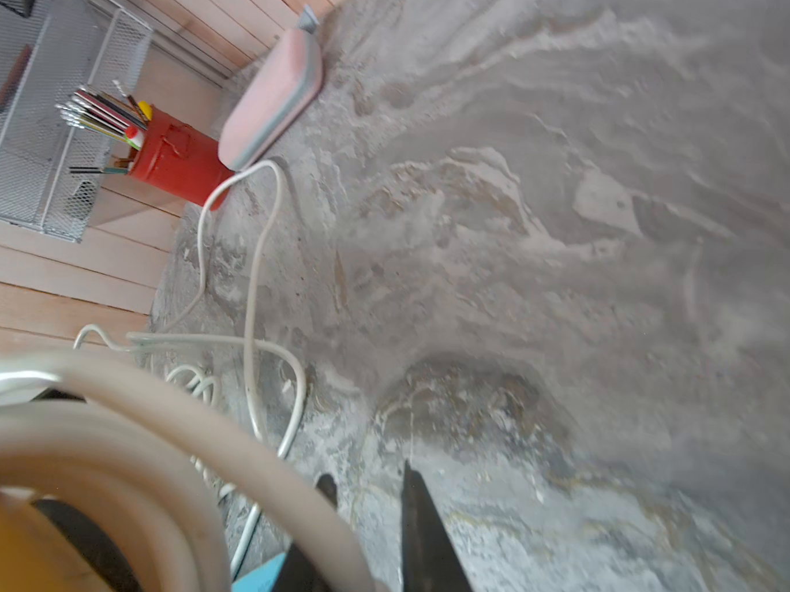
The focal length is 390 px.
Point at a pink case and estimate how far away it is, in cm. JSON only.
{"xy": [285, 84], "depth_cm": 40.1}
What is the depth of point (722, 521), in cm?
12.5
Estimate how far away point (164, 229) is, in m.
0.731
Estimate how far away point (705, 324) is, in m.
0.141
